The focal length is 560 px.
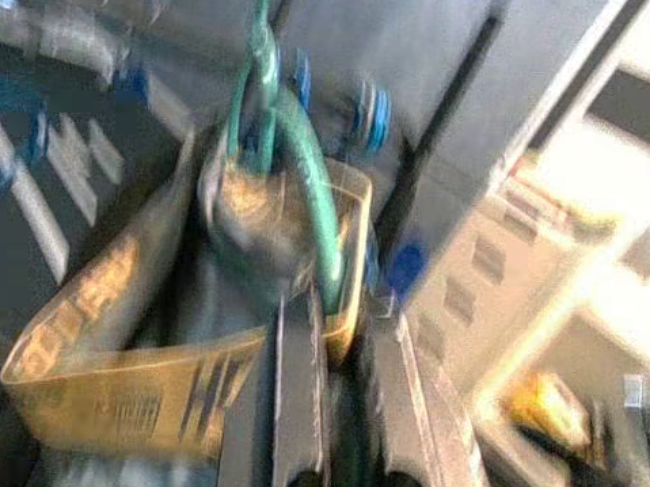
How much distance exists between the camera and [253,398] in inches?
3.03

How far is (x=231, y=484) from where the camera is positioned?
69 millimetres

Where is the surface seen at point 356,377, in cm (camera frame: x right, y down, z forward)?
(0.5, 2.0, 8.4)

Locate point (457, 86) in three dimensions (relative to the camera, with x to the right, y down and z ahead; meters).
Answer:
(0.130, -0.155, 0.548)

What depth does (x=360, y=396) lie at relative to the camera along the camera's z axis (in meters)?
0.080

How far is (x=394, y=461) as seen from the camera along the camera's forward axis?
0.225 ft

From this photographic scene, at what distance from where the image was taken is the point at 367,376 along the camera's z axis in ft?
0.264

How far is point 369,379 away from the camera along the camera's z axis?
0.260 ft

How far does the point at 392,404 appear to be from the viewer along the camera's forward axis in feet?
0.244

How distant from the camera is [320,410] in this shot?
0.075 metres

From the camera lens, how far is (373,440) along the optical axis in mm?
73

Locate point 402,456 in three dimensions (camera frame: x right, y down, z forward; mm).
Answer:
(9, 26, 69)
